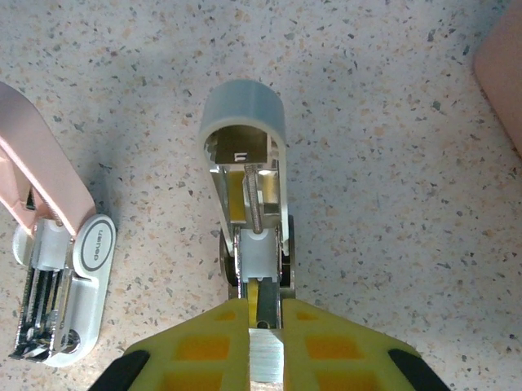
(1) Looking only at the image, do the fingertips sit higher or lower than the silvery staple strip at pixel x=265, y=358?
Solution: Higher.
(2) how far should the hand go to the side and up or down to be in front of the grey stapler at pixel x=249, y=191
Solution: Left 0.005 m; up 0.033 m.
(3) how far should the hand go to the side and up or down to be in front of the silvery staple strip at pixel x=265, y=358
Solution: Left 0.000 m; down 0.025 m.
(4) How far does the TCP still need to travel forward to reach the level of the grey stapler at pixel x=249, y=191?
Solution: 0.016 m.
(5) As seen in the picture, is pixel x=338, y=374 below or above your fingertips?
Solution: Below.
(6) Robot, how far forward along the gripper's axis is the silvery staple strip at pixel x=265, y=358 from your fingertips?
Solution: 0.005 m.
